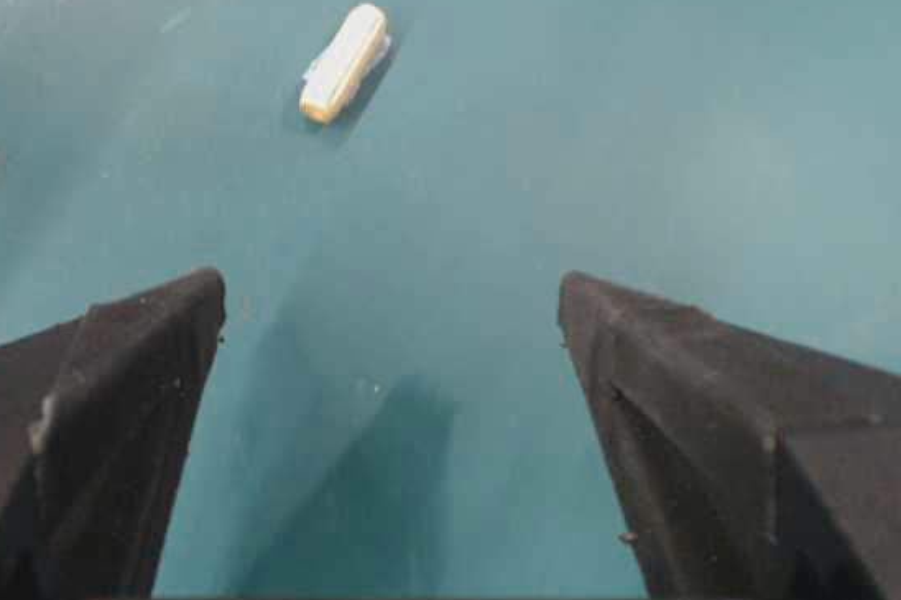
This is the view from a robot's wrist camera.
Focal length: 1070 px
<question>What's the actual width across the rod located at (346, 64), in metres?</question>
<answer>0.010</answer>
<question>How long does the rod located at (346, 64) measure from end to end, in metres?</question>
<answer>0.027</answer>
